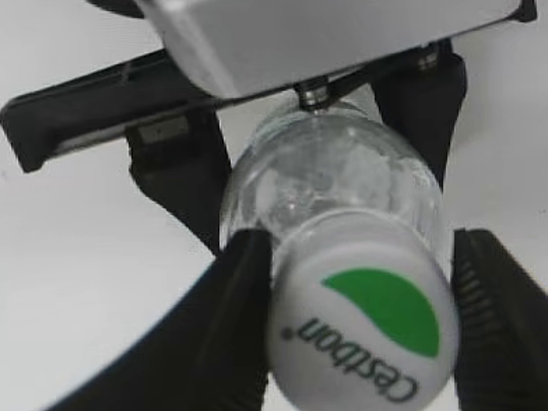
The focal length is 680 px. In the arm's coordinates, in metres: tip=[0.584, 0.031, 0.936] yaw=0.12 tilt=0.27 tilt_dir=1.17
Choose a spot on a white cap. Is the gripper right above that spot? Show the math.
White cap: at (364, 340)
Going straight down, the gripper lands at: (364, 283)
Offset right in the image ≈ -0.001 m
Offset up in the image ≈ -0.004 m
Image right, in the arm's axes = (cos(yaw), sin(yaw)) = (cos(0.12), sin(0.12)) = (0.993, 0.120)
Image up, in the arm's axes = (-sin(yaw), cos(yaw)) = (-0.120, 0.993)
Move = offset right × image right + offset up × image up = -0.001 × (0.993, 0.120) + (-0.004) × (-0.120, 0.993) = (-0.001, -0.004) m
Target = tip + move = (0.584, 0.031) + (-0.001, -0.004) = (0.583, 0.027) m
Length of the move = √((-0.001)² + (-0.004)²) = 0.004 m
Lined up (within 0.02 m)? 0.004 < 0.02, so yes
